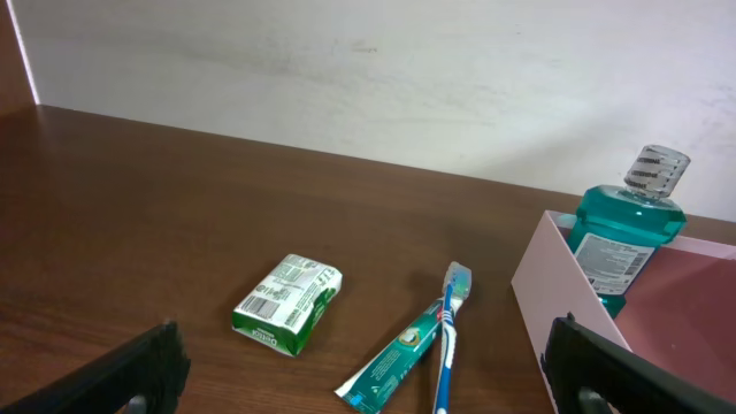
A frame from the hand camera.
In a straight line, how far is the toothpaste tube @ 366,390 from the fingertips? Give it in m. 0.186 meters
In the direction the gripper is pointing, how far off is the toothbrush? Give it in m. 0.207 meters
Is the toothbrush left or right of the gripper, and by how much? Give it in m. right 0.082 meters
Forward distance along the tool axis, fingertips to the bottle? Give it in m. 0.198 meters
